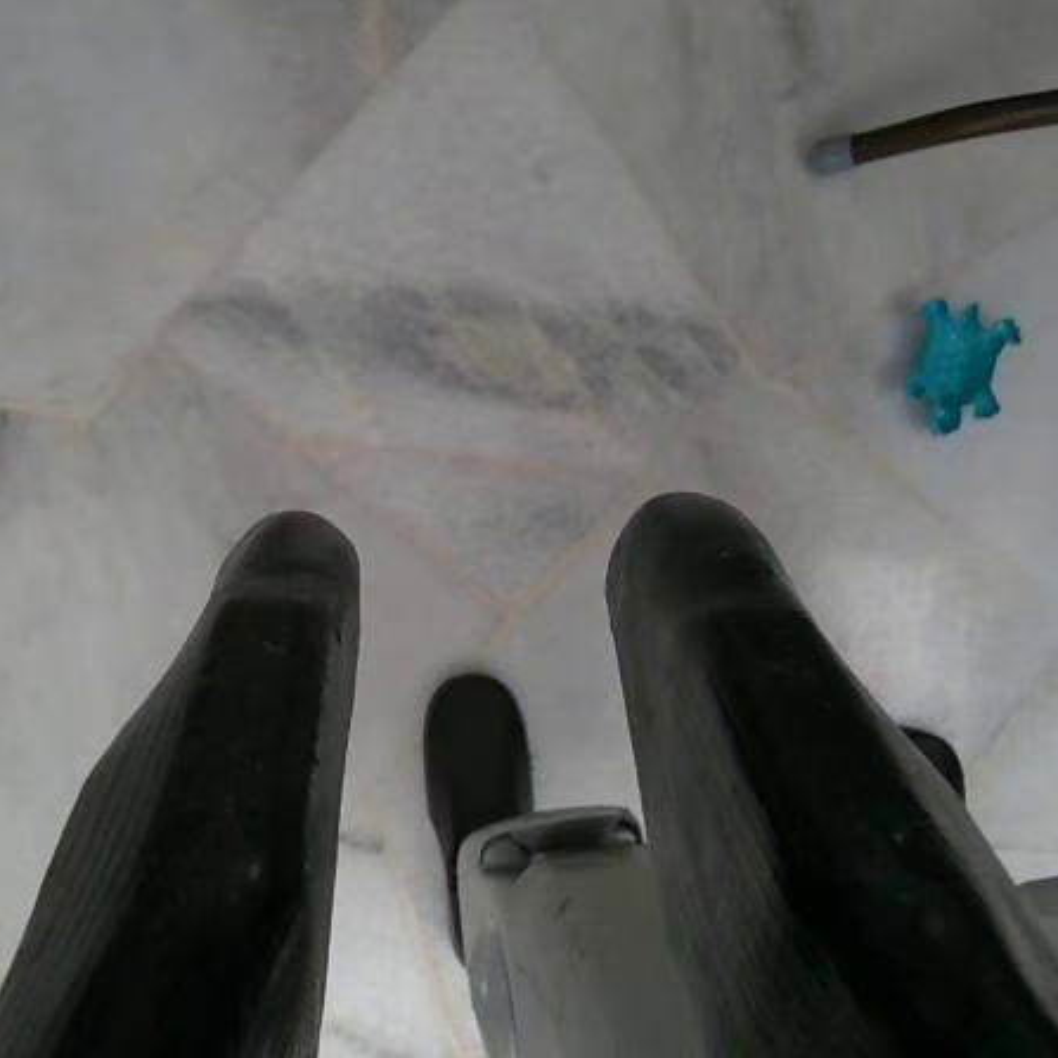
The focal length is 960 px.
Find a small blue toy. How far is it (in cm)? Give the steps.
Pixel: (962, 363)
Edges: (948, 434), (975, 307)
Size in the image = sqrt((975 - 948)^2 + (434 - 307)^2) = 130 px
True size ≈ 9.1 cm
Distance from the camera = focal length * true size / size in the image = 960 * 9.1 / 130 = 67.2 cm
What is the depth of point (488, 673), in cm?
65.9
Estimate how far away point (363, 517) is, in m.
0.664
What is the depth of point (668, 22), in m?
0.686
